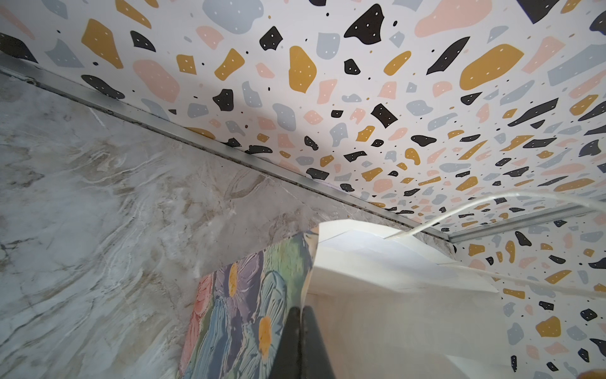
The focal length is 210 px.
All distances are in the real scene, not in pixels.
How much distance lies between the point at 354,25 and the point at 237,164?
26.9 centimetres

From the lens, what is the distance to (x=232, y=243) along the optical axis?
0.35m

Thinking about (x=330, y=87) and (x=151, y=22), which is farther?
(x=330, y=87)

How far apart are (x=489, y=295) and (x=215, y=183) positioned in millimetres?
373

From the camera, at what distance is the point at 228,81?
0.31m

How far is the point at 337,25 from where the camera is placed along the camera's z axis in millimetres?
247

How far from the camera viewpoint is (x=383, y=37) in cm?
25.8

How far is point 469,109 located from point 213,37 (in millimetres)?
397

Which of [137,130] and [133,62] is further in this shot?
[137,130]

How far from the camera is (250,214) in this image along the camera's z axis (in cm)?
38.0

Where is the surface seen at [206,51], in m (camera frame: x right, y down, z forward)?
(-0.120, -0.178, 0.273)

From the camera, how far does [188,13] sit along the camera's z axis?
0.779 feet

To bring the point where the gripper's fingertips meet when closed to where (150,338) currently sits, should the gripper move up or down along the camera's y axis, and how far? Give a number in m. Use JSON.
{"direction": "down", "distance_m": 0.104}

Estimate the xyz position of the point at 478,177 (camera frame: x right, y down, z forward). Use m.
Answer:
(0.432, -0.052, 0.508)

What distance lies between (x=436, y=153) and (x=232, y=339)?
18.86 inches

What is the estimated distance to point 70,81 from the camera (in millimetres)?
309

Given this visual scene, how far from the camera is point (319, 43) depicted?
0.26 meters

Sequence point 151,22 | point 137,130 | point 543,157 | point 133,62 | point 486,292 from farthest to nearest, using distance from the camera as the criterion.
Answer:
point 543,157
point 137,130
point 133,62
point 151,22
point 486,292

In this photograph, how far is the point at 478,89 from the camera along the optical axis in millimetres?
316

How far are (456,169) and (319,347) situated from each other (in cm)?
55.6

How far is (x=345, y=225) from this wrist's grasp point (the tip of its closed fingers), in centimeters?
5.2

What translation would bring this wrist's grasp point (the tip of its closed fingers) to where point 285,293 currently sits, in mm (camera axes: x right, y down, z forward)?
(-5, -11, 4)

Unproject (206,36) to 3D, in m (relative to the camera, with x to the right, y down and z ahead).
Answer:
(-0.113, -0.185, 0.257)

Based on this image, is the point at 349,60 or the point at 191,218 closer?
the point at 349,60

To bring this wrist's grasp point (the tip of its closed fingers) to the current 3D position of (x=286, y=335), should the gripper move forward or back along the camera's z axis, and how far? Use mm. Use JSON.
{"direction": "back", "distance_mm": 18}

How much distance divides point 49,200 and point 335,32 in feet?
1.26

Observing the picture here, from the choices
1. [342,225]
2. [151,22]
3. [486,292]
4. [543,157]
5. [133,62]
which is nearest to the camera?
[342,225]
